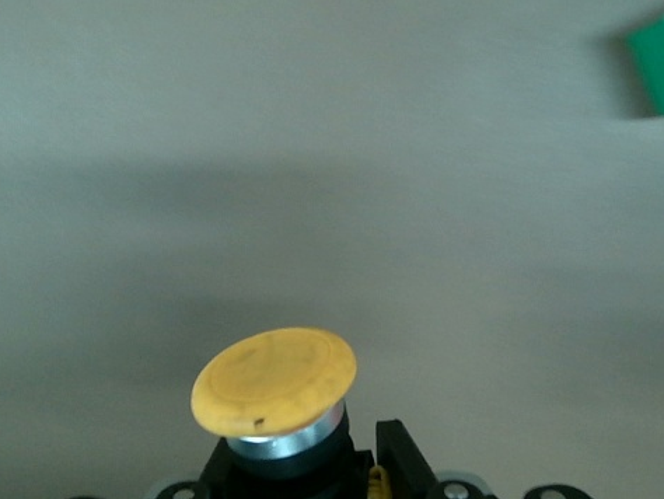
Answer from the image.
Prompt: Does the spot at pixel (122,419) sit beyond the 50 centimeters mark from the camera?
[1] Yes
[2] No
Response: 2

Prompt: What depth does the camera see the spot at pixel (624,223) at?
[1] 71.0 centimeters
[2] 19.6 centimeters
[3] 30.1 centimeters
[4] 46.2 centimeters
Response: 3

Prompt: Which lies at a shorter distance from the camera: the spot at pixel (278,495) or the spot at pixel (257,52)?
[1] the spot at pixel (257,52)
[2] the spot at pixel (278,495)
Response: 2

Prompt: How far back from the lens is the spot at pixel (125,383)?
[1] 56.0 centimeters
[2] 35.2 centimeters
[3] 141.8 centimeters
[4] 89.1 centimeters
Response: 2

Prompt: What's the z-distance of the spot at pixel (208,27) from the camera?
[1] 30.8 centimeters
[2] 16.1 centimeters
Response: 1

Prompt: How far is the spot at pixel (157,77) from where the picture was taken?
[1] 245.0 centimeters
[2] 123.7 centimeters
[3] 31.6 centimeters
[4] 62.5 centimeters
Response: 3

Prompt: What's the 3D distance the spot at pixel (157,77) to the spot at pixel (257,52)?
[1] 19.7 centimeters
[2] 6.0 centimeters
[3] 10.9 centimeters
Response: 2

